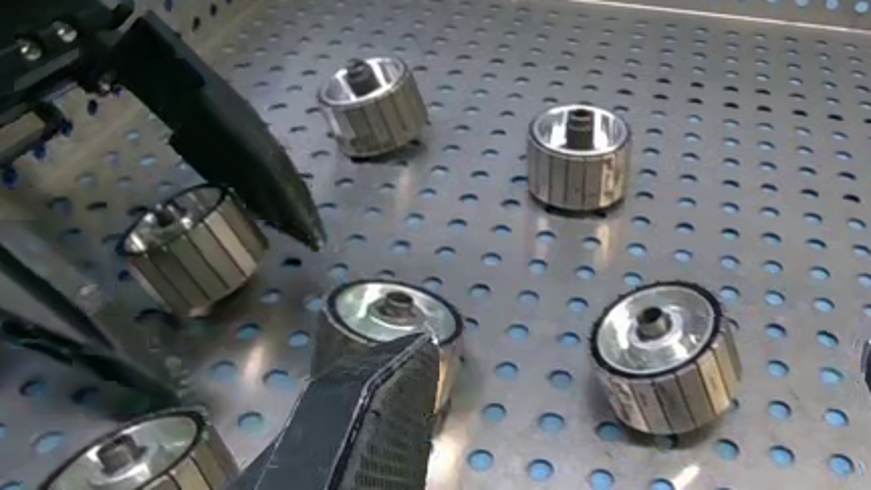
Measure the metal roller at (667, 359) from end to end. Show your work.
Actual size ≈ 4.0 cm
Edges: (640, 288), (695, 429)
Apparent size = √((695 − 640)² + (429 − 288)²) = 151 px
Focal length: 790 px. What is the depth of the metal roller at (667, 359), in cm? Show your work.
Depth = focal length × actual size ÷ apparent size = 790 × 4.0 ÷ 151 = 20.9 cm
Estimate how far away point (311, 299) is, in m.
0.240
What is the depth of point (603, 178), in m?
0.270
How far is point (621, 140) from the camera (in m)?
0.271
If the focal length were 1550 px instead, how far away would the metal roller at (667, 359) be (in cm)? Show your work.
Depth = focal length × actual size ÷ apparent size = 1550 × 4.0 ÷ 151 = 41.1 cm
